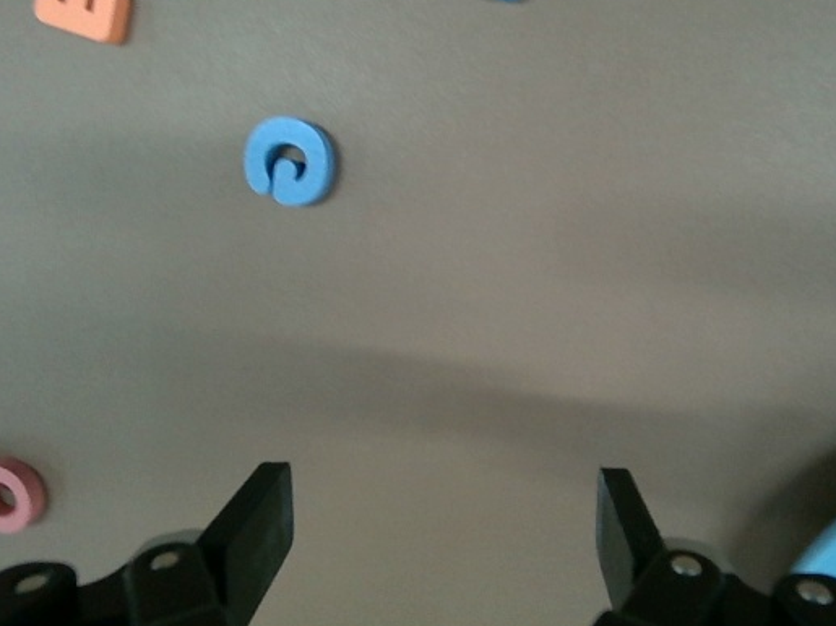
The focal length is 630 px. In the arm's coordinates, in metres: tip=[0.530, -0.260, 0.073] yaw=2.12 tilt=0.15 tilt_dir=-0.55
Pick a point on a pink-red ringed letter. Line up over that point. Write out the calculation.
Pink-red ringed letter: at (0, 492)
Where the gripper would land: (484, 396)
Offset right in the image ≈ -0.221 m
Offset up in the image ≈ -0.052 m
Image right, in the arm's axes = (cos(yaw), sin(yaw)) = (cos(2.12), sin(2.12)) = (-0.522, 0.853)
Image up, in the arm's axes = (-sin(yaw), cos(yaw)) = (-0.853, -0.522)
Move = offset right × image right + offset up × image up = -0.221 × (-0.522, 0.853) + (-0.052) × (-0.853, -0.522) = (0.160, -0.161) m
Goal = tip + move = (0.530, -0.260) + (0.160, -0.161) = (0.690, -0.421) m
Distance to move = √(0.160² + (-0.161)²) = 0.227 m
Lined up before moving (within 0.02 m)? 0.227 ≥ 0.02, so no
